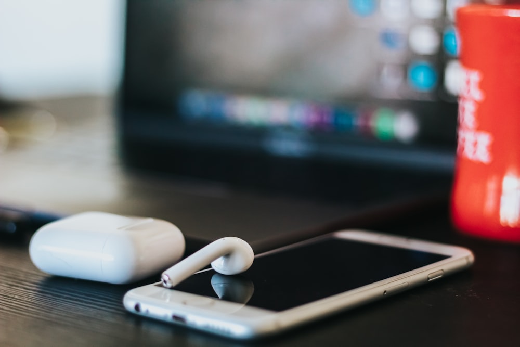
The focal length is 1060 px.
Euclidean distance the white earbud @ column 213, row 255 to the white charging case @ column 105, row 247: 4 centimeters
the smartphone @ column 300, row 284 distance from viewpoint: 35 centimeters
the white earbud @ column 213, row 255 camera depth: 35 centimeters
